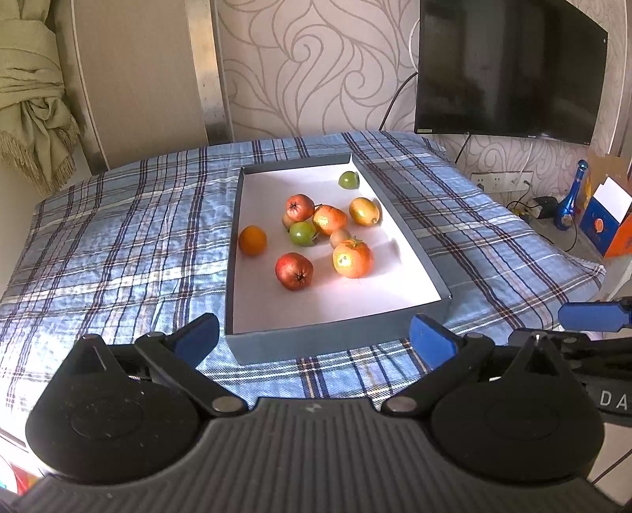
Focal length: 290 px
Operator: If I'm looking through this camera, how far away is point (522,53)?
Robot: roughly 537 mm
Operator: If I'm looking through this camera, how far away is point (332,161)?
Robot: roughly 436 mm
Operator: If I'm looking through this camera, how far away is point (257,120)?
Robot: roughly 669 mm
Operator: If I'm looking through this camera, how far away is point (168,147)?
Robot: roughly 611 mm
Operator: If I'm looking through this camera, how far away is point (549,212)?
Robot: roughly 953 mm
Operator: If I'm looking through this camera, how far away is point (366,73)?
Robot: roughly 633 mm
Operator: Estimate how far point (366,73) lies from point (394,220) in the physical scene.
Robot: roughly 519 mm
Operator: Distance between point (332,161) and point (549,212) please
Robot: roughly 1094 mm
